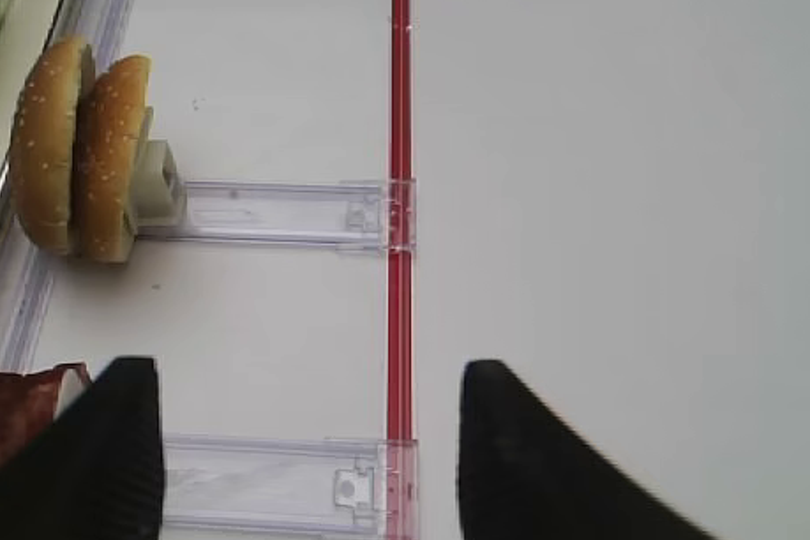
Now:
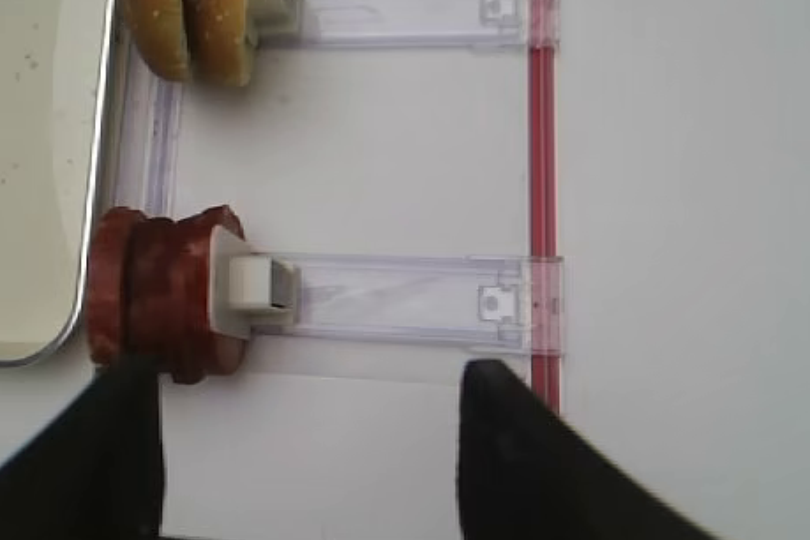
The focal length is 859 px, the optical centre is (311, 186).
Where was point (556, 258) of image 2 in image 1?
[412, 441]
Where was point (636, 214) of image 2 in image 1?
hidden
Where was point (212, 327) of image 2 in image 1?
hidden
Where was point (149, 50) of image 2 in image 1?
[29, 205]
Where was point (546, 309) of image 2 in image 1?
[401, 495]
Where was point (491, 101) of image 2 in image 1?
[354, 296]
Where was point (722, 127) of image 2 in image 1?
[561, 328]
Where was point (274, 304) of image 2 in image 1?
hidden
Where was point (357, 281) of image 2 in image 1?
[212, 464]
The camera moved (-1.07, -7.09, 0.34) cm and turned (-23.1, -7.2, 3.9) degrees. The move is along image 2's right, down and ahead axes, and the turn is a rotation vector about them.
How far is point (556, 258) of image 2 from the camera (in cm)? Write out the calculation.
Match in image 1: (412, 441)
Lens distortion: small
Without the rotation = (412, 441) rotated by (23.1, 7.2, -3.9) degrees = (525, 78)
Parallax in y = 78 - 258 = -180 px
Pixels from centre = 78 - 186 = -108 px
Depth = (focal length · move down - pixels from centre · move ahead) / parallax = (859 · (-7.09) - (-108) · 0.34) / (-180) = (-6090.31 - (-36.72)) / (-180) = -6053.59 / (-180) = 33.6 cm
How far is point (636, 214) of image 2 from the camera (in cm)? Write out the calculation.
Match in image 1: hidden, so can't triangulate
Depth ≈ 33.8 cm
